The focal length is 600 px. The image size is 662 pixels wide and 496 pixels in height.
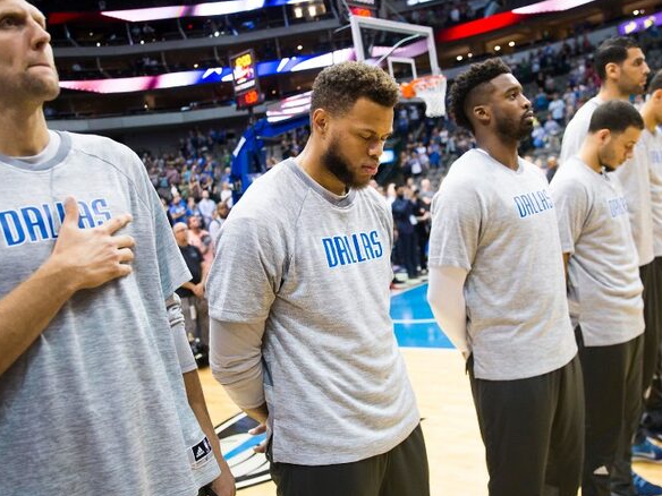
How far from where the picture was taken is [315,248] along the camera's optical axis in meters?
1.77

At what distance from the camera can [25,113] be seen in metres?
1.30

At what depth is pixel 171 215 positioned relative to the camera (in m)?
13.9

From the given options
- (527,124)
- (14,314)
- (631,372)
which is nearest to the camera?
(14,314)

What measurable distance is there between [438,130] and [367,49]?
37.0ft

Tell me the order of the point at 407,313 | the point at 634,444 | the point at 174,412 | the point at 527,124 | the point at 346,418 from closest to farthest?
the point at 174,412 → the point at 346,418 → the point at 527,124 → the point at 634,444 → the point at 407,313

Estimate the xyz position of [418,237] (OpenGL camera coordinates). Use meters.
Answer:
(1.72, 0.21, -11.83)

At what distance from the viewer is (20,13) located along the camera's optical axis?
4.29 ft

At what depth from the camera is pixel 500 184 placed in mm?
2234

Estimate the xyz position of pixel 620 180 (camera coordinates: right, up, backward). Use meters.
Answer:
(1.48, 0.34, -3.10)

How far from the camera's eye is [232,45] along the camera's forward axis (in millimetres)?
34715

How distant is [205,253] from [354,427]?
6.05 m

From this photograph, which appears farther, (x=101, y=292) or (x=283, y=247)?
(x=283, y=247)

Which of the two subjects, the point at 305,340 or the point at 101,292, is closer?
the point at 101,292

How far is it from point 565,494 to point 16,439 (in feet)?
6.68

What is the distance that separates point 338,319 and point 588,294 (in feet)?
4.79

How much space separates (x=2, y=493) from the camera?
1.13 meters

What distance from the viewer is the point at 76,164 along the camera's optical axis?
1367mm

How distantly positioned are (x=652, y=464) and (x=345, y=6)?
9.59 metres

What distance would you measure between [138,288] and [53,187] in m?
0.29

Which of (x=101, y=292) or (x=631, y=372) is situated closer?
(x=101, y=292)

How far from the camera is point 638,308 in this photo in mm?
2709

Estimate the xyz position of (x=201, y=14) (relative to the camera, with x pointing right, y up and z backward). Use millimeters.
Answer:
(-7367, 13266, -34004)
